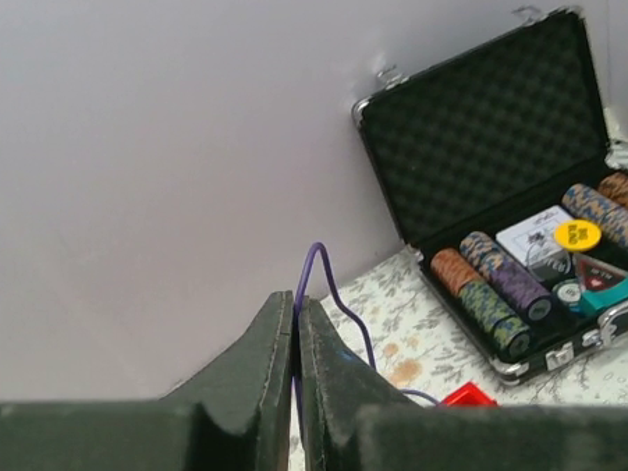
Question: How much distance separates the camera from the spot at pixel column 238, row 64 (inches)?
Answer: About 23 inches from the camera.

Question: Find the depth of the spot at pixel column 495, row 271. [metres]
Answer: Roughly 0.63 metres.

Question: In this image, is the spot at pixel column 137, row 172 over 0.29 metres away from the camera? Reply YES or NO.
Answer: YES

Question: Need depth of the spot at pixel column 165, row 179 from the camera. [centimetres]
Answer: Roughly 59 centimetres.

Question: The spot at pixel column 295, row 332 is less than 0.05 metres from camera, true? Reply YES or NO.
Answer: NO

